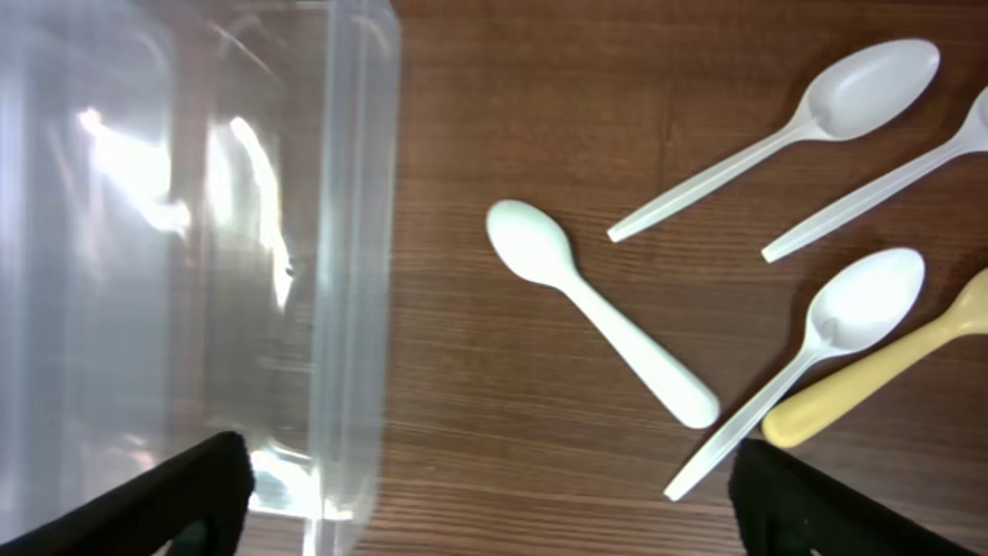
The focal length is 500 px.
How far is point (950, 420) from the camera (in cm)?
25.1
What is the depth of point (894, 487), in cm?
25.5
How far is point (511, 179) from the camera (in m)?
0.271
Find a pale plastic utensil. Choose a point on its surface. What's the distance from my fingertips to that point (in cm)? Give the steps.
Where the fingertips would meet: pixel (488, 460), depth ≈ 9.5 cm
Pale plastic utensil: pixel (527, 233), depth ≈ 26.8 cm
Ahead = object depth - fingertip depth = 26.8 - 9.5 = 17.3 cm
Right of the fingertips ≈ 2.0 cm
Down from the fingertips ≈ -5.7 cm
Total distance = √(ahead² + right² + down²) = √(17.3² + 2.0² + (-5.7)²) = 18.3 cm
